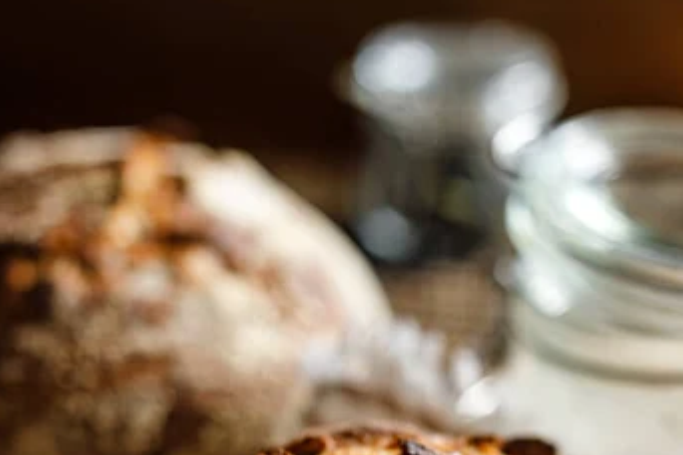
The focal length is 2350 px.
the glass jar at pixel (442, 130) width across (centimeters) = 8.5
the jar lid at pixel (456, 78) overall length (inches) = 3.9
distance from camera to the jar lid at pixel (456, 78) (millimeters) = 1058
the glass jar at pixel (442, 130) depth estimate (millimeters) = 1016
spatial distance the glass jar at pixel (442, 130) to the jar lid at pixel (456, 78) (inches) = 2.1
